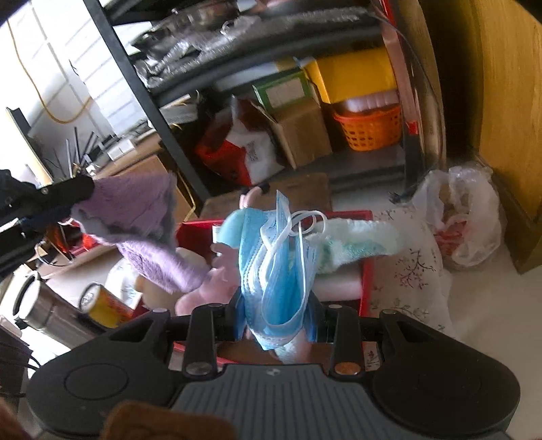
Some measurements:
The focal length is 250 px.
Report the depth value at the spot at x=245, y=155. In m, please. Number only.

0.653

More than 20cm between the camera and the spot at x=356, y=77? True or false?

True.

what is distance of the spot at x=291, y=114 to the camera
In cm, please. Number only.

58.9

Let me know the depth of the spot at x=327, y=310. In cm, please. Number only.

9.5

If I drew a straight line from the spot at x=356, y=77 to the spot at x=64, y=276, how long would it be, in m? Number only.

1.498

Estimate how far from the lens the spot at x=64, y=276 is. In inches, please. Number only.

38.7

